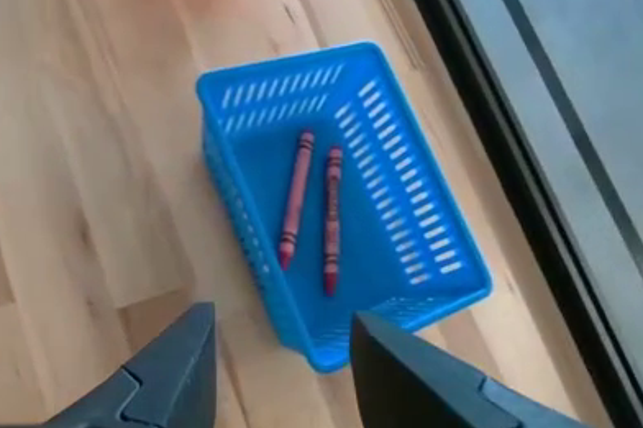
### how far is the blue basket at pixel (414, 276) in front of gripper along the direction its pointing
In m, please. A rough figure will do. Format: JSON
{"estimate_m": 0.19}

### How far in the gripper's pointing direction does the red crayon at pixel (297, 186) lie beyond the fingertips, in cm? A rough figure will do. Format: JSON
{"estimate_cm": 20}

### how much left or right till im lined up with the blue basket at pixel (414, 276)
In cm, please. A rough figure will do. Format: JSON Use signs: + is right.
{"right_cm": 9}

